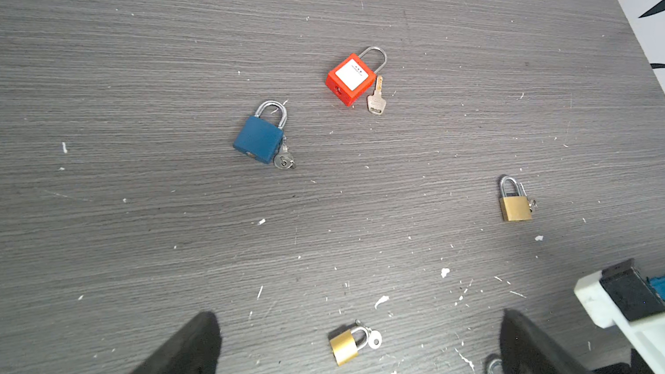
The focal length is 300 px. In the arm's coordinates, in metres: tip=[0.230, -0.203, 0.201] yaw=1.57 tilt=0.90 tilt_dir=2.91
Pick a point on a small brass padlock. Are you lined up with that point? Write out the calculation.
Small brass padlock: at (343, 345)
Spot straight below the gripper: (295, 310)
Error right in the picture ≈ 0.042 m
Error up in the picture ≈ -0.026 m
Picture right, in the arm's axes = (cos(yaw), sin(yaw)) = (cos(1.57), sin(1.57)) = (0.001, 1.000)
Picture up, in the arm's axes = (-sin(yaw), cos(yaw)) = (-1.000, 0.001)
Move = error right * picture right + error up * picture up = 0.042 * (0.001, 1.000) + (-0.026) * (-1.000, 0.001) = (0.026, 0.042) m
Goal = tip + move = (0.230, -0.203) + (0.026, 0.042) = (0.256, -0.161) m
Length of the move = sqrt(0.026^2 + 0.042^2) = 0.049 m
Lined up (within 0.02 m)? 0.049 >= 0.02, so no
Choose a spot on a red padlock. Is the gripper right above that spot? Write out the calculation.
Red padlock: at (349, 80)
Spot straight below the gripper: (295, 310)
Error right in the picture ≈ 0.044 m
Error up in the picture ≈ 0.220 m
Picture right, in the arm's axes = (cos(yaw), sin(yaw)) = (cos(1.57), sin(1.57)) = (0.001, 1.000)
Picture up, in the arm's axes = (-sin(yaw), cos(yaw)) = (-1.000, 0.001)
Move = error right * picture right + error up * picture up = 0.044 * (0.001, 1.000) + 0.220 * (-1.000, 0.001) = (-0.220, 0.044) m
Goal = tip + move = (0.230, -0.203) + (-0.220, 0.044) = (0.010, -0.159) m
Length of the move = sqrt((-0.220)^2 + 0.044^2) = 0.224 m
Lined up (within 0.02 m)? 0.224 >= 0.02, so no
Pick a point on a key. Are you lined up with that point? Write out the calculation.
Key: at (376, 102)
Spot straight below the gripper: (295, 310)
Error right in the picture ≈ 0.081 m
Error up in the picture ≈ 0.211 m
Picture right, in the arm's axes = (cos(yaw), sin(yaw)) = (cos(1.57), sin(1.57)) = (0.001, 1.000)
Picture up, in the arm's axes = (-sin(yaw), cos(yaw)) = (-1.000, 0.001)
Move = error right * picture right + error up * picture up = 0.081 * (0.001, 1.000) + 0.211 * (-1.000, 0.001) = (-0.211, 0.081) m
Goal = tip + move = (0.230, -0.203) + (-0.211, 0.081) = (0.019, -0.122) m
Length of the move = sqrt((-0.211)^2 + 0.081^2) = 0.226 m
Lined up (within 0.02 m)? 0.226 >= 0.02, so no
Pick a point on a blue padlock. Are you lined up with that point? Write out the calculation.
Blue padlock: at (261, 135)
Spot straight below the gripper: (295, 310)
Error right in the picture ≈ -0.044 m
Error up in the picture ≈ 0.148 m
Picture right, in the arm's axes = (cos(yaw), sin(yaw)) = (cos(1.57), sin(1.57)) = (0.001, 1.000)
Picture up, in the arm's axes = (-sin(yaw), cos(yaw)) = (-1.000, 0.001)
Move = error right * picture right + error up * picture up = -0.044 * (0.001, 1.000) + 0.148 * (-1.000, 0.001) = (-0.148, -0.044) m
Goal = tip + move = (0.230, -0.203) + (-0.148, -0.044) = (0.082, -0.247) m
Length of the move = sqrt((-0.148)^2 + (-0.044)^2) = 0.154 m
Lined up (within 0.02 m)? 0.154 >= 0.02, so no
